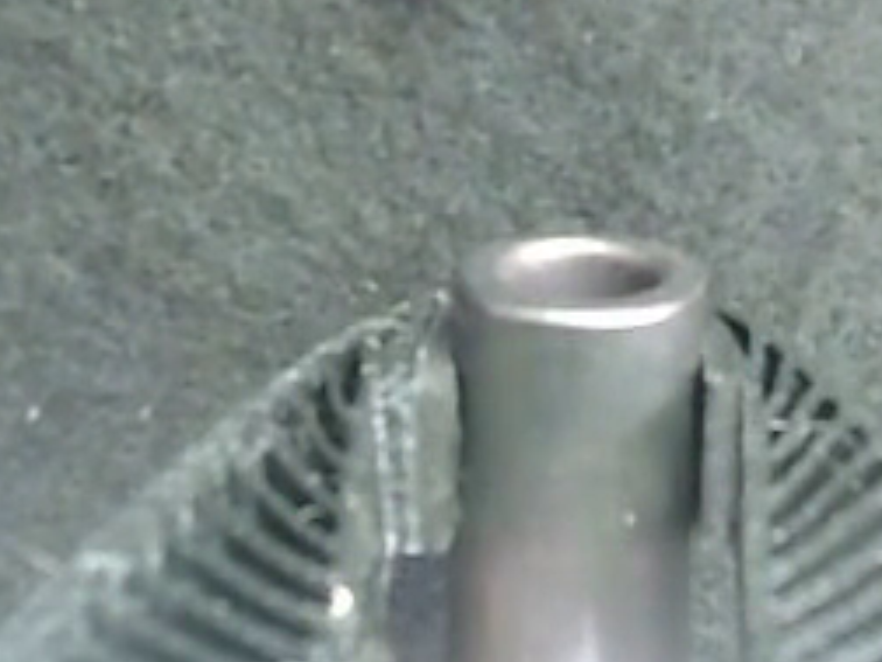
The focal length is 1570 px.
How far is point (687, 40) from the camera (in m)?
0.139
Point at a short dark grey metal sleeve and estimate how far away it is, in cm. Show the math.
Pixel: (575, 331)
Edges: (460, 499), (694, 499)
Size in the image = 694 - 460 = 234 px
Real size ~ 1.8 cm
Depth = focal length * real size / size in the image = 1570 * 1.8 / 234 = 12.1 cm
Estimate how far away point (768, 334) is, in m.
0.122
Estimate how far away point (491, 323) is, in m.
0.113
